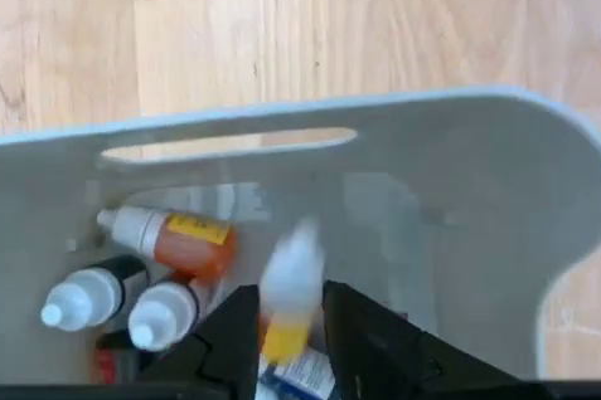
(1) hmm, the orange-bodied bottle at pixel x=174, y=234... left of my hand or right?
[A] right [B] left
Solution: [B] left
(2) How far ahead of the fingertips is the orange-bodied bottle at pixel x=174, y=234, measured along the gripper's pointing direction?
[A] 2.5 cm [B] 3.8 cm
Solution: [A] 2.5 cm
